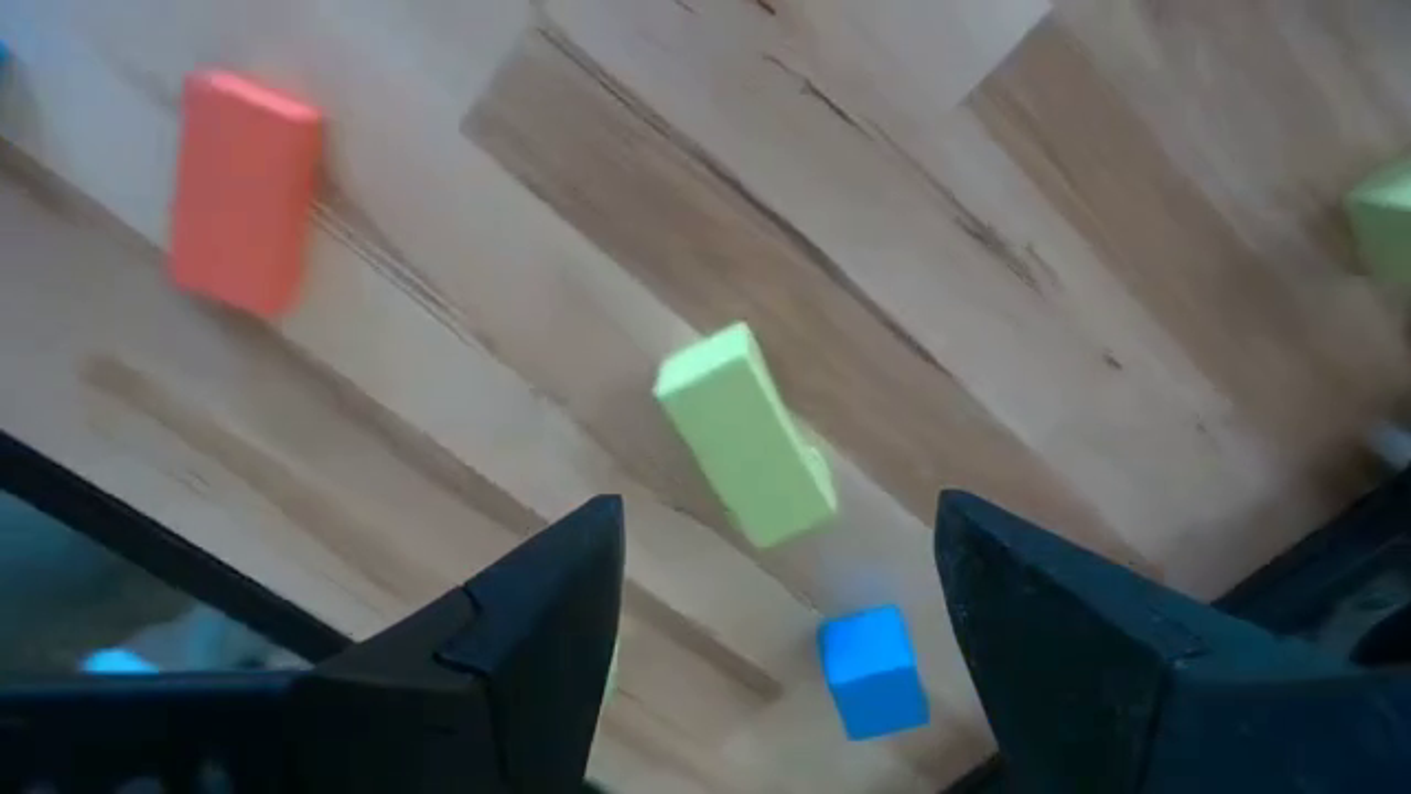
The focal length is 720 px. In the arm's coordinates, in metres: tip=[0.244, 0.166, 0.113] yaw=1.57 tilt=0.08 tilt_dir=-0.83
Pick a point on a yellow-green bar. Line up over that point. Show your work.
Yellow-green bar: at (746, 437)
Going straight down, the gripper lands at: (775, 299)
Gap right in the image ≈ -0.008 m
Gap up in the image ≈ -0.033 m
Image right, in the arm's axes = (cos(yaw), sin(yaw)) = (cos(1.57), sin(1.57)) = (0.001, 1.000)
Image up, in the arm's axes = (-sin(yaw), cos(yaw)) = (-1.000, 0.001)
Move = gap right × image right + gap up × image up = -0.008 × (0.001, 1.000) + (-0.033) × (-1.000, 0.001) = (0.033, -0.008) m
Goal = tip + move = (0.244, 0.166) + (0.033, -0.008) = (0.277, 0.158) m
Distance to move = √(0.033² + (-0.008)²) = 0.034 m
Already lined up (within 0.02 m)? 0.034 ≥ 0.02, so no
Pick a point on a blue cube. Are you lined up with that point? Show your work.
Blue cube: at (869, 667)
Going straight down, the gripper lands at: (775, 299)
Gap right in the image ≈ 0.036 m
Gap up in the image ≈ -0.123 m
Image right, in the arm's axes = (cos(yaw), sin(yaw)) = (cos(1.57), sin(1.57)) = (0.001, 1.000)
Image up, in the arm's axes = (-sin(yaw), cos(yaw)) = (-1.000, 0.001)
Move = gap right × image right + gap up × image up = 0.036 × (0.001, 1.000) + (-0.123) × (-1.000, 0.001) = (0.123, 0.036) m
Goal = tip + move = (0.244, 0.166) + (0.123, 0.036) = (0.367, 0.202) m
Distance to move = √(0.123² + 0.036²) = 0.128 m
Lined up (within 0.02 m)? 0.128 ≥ 0.02, so no
